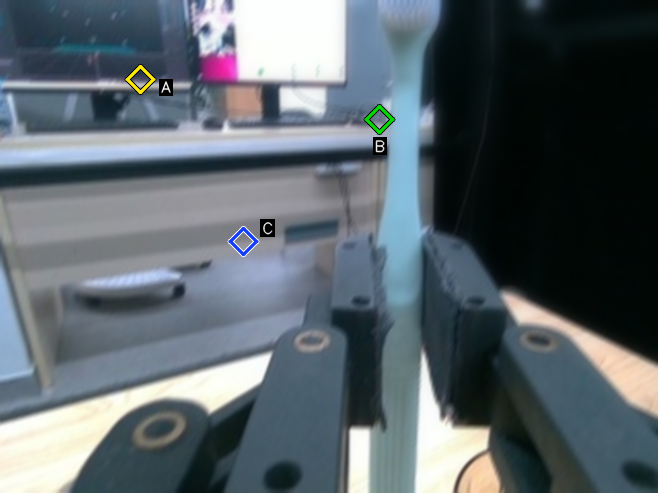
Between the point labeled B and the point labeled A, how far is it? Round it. 0.9 m
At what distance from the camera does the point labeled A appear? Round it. 1.6 m
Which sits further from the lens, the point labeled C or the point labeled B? the point labeled B
